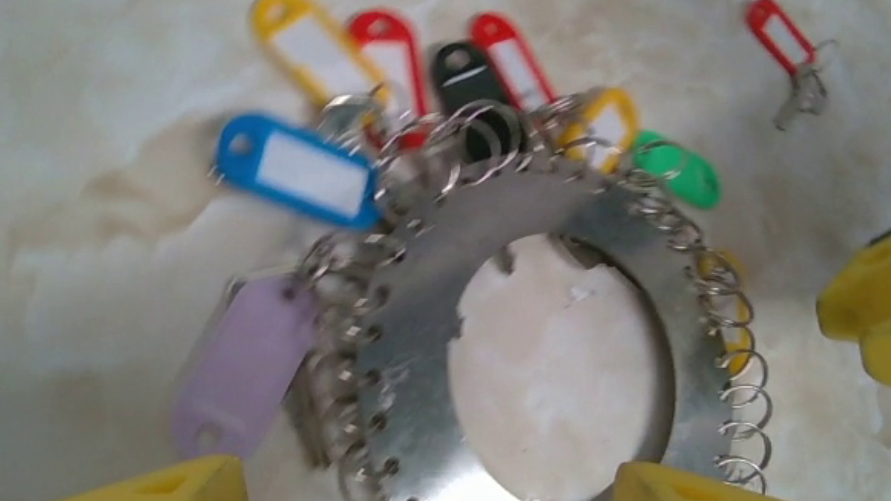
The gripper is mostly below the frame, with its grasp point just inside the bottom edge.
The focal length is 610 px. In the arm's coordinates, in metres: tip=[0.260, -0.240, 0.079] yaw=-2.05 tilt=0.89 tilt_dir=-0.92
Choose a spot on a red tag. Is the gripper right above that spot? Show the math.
Red tag: pixel (494, 34)
Where the gripper would land: (304, 481)
Offset right in the picture ≈ 0.056 m
Offset up in the picture ≈ 0.151 m
Picture right, in the arm's axes = (cos(yaw), sin(yaw)) = (cos(-2.05), sin(-2.05)) = (-0.461, -0.887)
Picture up, in the arm's axes = (-sin(yaw), cos(yaw)) = (0.887, -0.461)
Move = offset right × picture right + offset up × picture up = 0.056 × (-0.461, -0.887) + 0.151 × (0.887, -0.461) = (0.108, -0.119) m
New position = tip + move = (0.260, -0.240) + (0.108, -0.119) = (0.368, -0.359) m
Distance to move = √(0.108² + (-0.119)²) = 0.161 m
Lined up (within 0.02 m)? 0.161 ≥ 0.02, so no
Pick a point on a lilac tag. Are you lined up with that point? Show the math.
Lilac tag: pixel (249, 356)
Where the gripper would land: (304, 481)
Offset right in the picture ≈ -0.017 m
Offset up in the picture ≈ 0.030 m
Picture right, in the arm's axes = (cos(yaw), sin(yaw)) = (cos(-2.05), sin(-2.05)) = (-0.461, -0.887)
Picture up, in the arm's axes = (-sin(yaw), cos(yaw)) = (0.887, -0.461)
Move = offset right × picture right + offset up × picture up = -0.017 × (-0.461, -0.887) + 0.030 × (0.887, -0.461) = (0.034, 0.001) m
New position = tip + move = (0.260, -0.240) + (0.034, 0.001) = (0.294, -0.239) m
Distance to move = √(0.034² + 0.001²) = 0.034 m
Lined up (within 0.02 m)? 0.034 ≥ 0.02, so no
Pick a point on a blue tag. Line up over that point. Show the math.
Blue tag: pixel (276, 160)
Where the gripper would land: (304, 481)
Offset right in the picture ≈ -0.016 m
Offset up in the picture ≈ 0.081 m
Picture right, in the arm's axes = (cos(yaw), sin(yaw)) = (cos(-2.05), sin(-2.05)) = (-0.461, -0.887)
Picture up, in the arm's axes = (-sin(yaw), cos(yaw)) = (0.887, -0.461)
Move = offset right × picture right + offset up × picture up = -0.016 × (-0.461, -0.887) + 0.081 × (0.887, -0.461) = (0.079, -0.023) m
New position = tip + move = (0.260, -0.240) + (0.079, -0.023) = (0.339, -0.263) m
Distance to move = √(0.079² + (-0.023)²) = 0.082 m
Lined up to begin with (within 0.02 m)? 0.082 ≥ 0.02, so no
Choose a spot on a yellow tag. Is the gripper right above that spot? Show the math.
Yellow tag: pixel (611, 118)
Where the gripper would land: (304, 481)
Offset right in the picture ≈ 0.105 m
Offset up in the picture ≈ 0.129 m
Picture right, in the arm's axes = (cos(yaw), sin(yaw)) = (cos(-2.05), sin(-2.05)) = (-0.461, -0.887)
Picture up, in the arm's axes = (-sin(yaw), cos(yaw)) = (0.887, -0.461)
Move = offset right × picture right + offset up × picture up = 0.105 × (-0.461, -0.887) + 0.129 × (0.887, -0.461) = (0.066, -0.153) m
New position = tip + move = (0.260, -0.240) + (0.066, -0.153) = (0.326, -0.393) m
Distance to move = √(0.066² + (-0.153)²) = 0.167 m
Lined up (within 0.02 m)? 0.167 ≥ 0.02, so no
